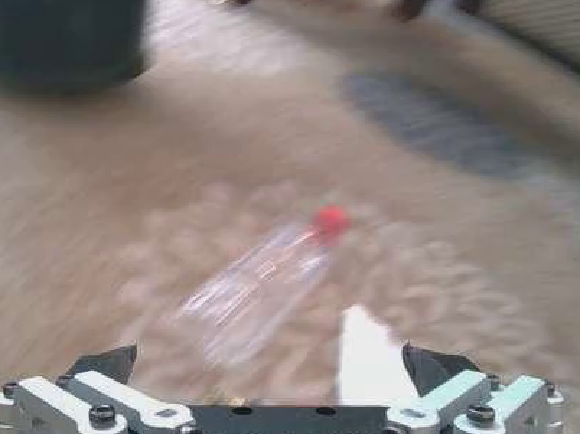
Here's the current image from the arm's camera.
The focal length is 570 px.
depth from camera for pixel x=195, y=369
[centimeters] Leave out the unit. 45
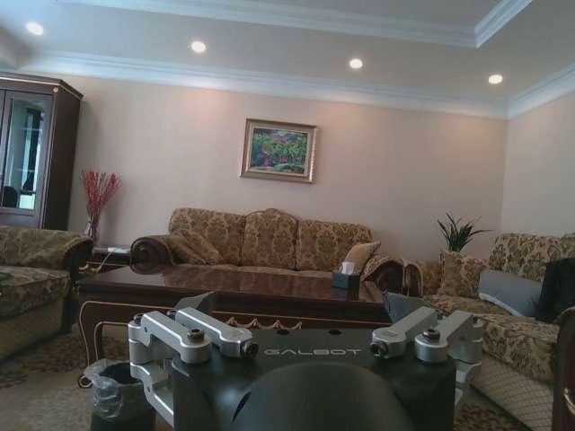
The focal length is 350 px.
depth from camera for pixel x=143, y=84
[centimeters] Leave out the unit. 382
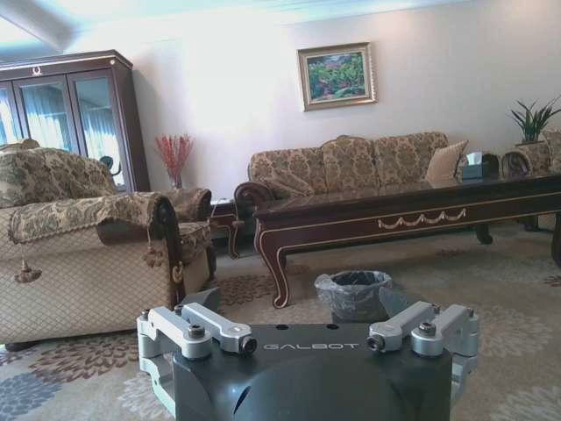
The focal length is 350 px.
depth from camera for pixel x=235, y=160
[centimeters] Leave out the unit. 381
